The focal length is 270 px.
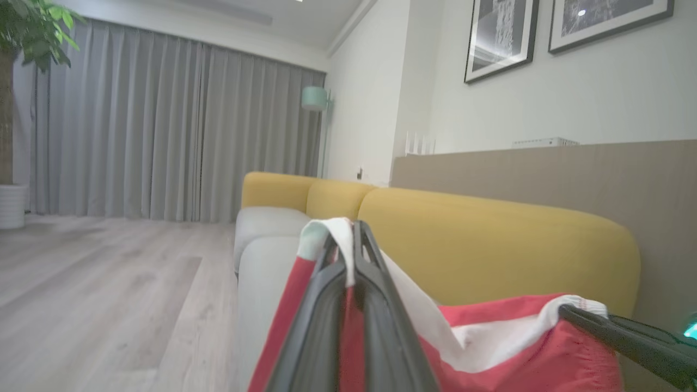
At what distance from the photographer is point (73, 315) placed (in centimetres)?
106.8

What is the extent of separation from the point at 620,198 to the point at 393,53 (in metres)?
1.741

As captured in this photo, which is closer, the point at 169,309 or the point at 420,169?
the point at 169,309

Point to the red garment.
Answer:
[490, 349]

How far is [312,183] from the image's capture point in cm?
270.9

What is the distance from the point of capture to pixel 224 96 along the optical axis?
3167 mm

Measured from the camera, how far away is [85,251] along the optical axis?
177.3 cm

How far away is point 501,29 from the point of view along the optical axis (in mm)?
1385

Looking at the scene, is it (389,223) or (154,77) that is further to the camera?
(154,77)

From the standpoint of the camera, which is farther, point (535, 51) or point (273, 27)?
point (273, 27)

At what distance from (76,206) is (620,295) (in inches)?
165.43

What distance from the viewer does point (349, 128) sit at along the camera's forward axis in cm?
266.1

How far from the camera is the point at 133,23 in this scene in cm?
271.1

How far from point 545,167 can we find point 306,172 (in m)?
3.048

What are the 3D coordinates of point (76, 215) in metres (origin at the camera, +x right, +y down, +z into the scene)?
(-2.943, 0.089, 2.732)

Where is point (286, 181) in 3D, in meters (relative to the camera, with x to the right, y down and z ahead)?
(-0.619, -0.260, 2.643)

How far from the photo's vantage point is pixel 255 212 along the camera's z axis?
2069 millimetres

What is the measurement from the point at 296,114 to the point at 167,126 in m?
1.516
